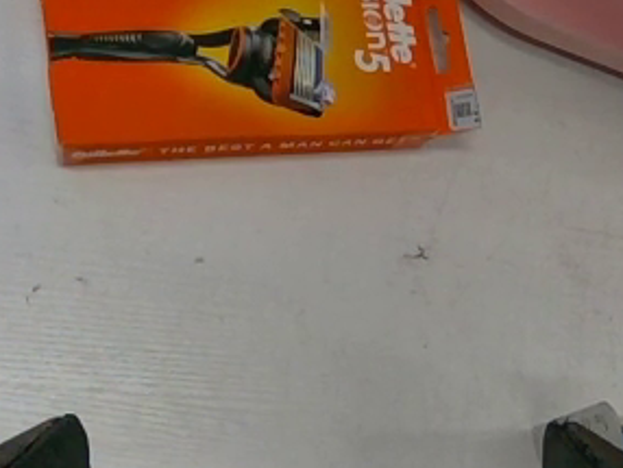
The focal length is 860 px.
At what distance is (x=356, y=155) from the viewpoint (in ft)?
1.40

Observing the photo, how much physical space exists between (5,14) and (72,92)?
0.195ft

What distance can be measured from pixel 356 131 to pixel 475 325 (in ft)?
0.36

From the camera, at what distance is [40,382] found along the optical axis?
35.7 centimetres

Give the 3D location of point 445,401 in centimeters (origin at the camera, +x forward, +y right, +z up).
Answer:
(40.1, 6.4, -8.0)

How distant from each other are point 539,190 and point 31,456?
36.6cm

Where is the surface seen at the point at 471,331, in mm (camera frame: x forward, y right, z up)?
(414, 78, -48)

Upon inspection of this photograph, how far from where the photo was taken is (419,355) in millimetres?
404

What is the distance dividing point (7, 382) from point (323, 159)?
0.18m

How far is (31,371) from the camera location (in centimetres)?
35.7

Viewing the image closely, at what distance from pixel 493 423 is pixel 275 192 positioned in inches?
5.97

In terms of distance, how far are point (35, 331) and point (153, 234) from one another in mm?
66

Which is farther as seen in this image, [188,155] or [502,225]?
[502,225]

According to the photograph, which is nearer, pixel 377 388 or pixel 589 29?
pixel 377 388

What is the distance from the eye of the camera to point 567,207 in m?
0.45

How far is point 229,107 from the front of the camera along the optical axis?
1.276 ft

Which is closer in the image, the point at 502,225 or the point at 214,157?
the point at 214,157

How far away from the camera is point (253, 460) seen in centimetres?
37.0

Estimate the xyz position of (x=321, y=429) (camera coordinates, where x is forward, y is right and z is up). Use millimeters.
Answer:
(381, 5, -89)

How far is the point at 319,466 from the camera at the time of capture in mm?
376

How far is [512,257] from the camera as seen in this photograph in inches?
17.00
